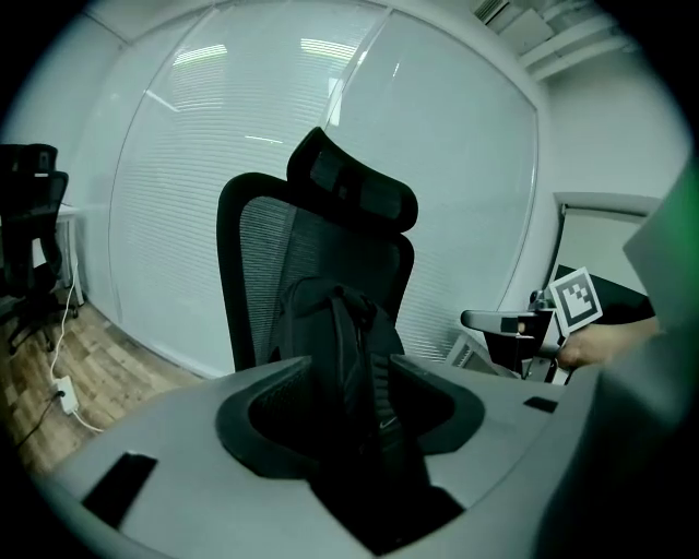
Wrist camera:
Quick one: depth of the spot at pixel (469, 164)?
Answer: Estimated at 56.6 centimetres.
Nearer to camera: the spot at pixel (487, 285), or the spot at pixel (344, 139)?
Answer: The nearer one is the spot at pixel (344, 139).
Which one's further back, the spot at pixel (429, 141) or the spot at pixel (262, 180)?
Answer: The spot at pixel (429, 141) sits farther back.
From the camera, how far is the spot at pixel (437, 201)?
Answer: I'd say 59.7 centimetres.
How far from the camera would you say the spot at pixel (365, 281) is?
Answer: I'd say 48.3 centimetres.
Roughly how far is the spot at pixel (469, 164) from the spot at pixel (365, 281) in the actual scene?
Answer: approx 73.2 centimetres
